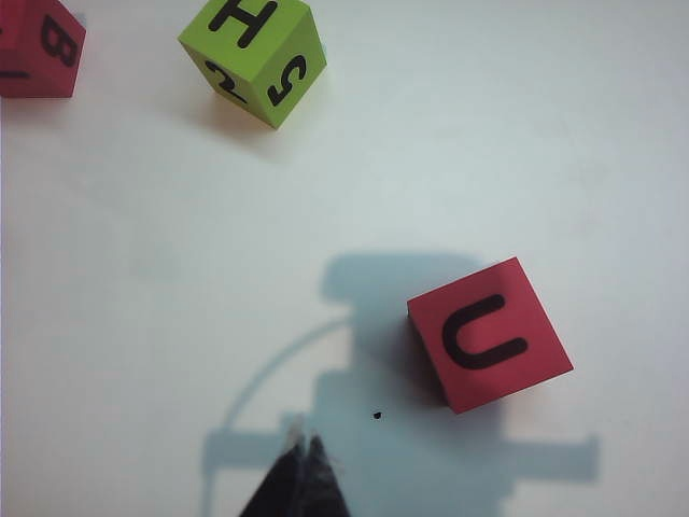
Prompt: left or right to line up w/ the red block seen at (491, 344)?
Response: right

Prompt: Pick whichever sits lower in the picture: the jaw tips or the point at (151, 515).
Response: the point at (151, 515)

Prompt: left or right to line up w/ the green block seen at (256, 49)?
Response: left

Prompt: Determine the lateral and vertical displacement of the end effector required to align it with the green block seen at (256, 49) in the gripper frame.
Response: left by 4.2 cm, then up by 4.2 cm

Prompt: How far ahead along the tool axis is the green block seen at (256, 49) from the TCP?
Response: approximately 20.2 cm

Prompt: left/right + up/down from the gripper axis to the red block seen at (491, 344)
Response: right by 6.4 cm, then down by 5.2 cm

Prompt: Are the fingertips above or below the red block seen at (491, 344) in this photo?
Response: below

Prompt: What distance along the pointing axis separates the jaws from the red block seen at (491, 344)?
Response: approximately 9.0 cm

